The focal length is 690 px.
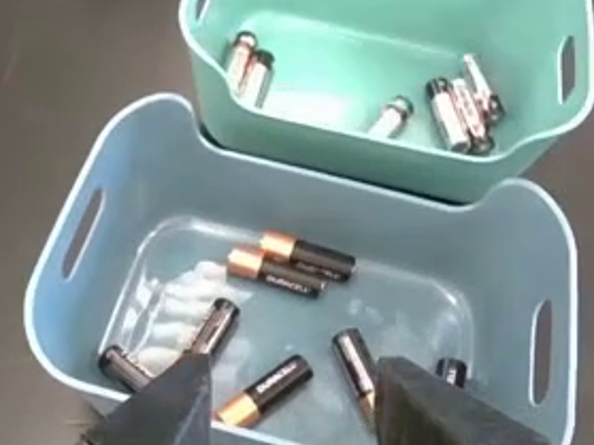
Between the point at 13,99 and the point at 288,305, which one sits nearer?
the point at 288,305

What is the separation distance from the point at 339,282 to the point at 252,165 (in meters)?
0.07

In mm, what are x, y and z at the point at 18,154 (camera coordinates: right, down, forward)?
(-155, -38, 372)

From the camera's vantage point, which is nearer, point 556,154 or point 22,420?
point 22,420

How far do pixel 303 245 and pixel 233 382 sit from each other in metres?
0.08

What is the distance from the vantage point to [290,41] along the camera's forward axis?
1.459 feet

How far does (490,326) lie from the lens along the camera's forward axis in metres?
0.33

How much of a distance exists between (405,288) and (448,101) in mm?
127

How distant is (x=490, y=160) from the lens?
342mm

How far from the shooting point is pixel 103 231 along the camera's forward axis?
30.0 cm

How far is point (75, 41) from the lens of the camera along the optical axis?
424 millimetres

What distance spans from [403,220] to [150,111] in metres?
0.13

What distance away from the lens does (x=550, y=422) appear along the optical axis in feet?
0.84

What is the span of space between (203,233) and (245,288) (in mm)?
38

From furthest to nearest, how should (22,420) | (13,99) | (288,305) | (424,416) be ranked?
(13,99), (288,305), (22,420), (424,416)

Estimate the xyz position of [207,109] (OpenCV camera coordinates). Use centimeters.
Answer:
(-4.7, -5.7, 35.6)

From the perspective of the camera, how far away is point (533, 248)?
30.7 centimetres

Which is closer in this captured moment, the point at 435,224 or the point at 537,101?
the point at 435,224

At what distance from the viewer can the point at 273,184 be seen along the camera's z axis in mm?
335

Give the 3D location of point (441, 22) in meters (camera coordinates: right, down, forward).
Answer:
(0.087, -0.122, 0.443)

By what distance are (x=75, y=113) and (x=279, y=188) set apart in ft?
0.46

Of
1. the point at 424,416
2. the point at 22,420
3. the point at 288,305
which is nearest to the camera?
the point at 424,416

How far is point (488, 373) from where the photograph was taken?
0.32m
